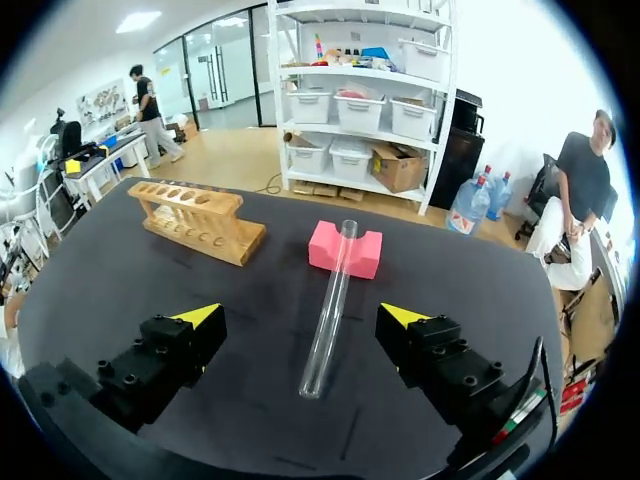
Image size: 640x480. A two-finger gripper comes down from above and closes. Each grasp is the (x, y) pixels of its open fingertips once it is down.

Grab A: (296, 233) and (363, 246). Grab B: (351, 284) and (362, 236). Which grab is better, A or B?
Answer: B

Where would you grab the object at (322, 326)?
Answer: [[306, 254], [377, 278]]

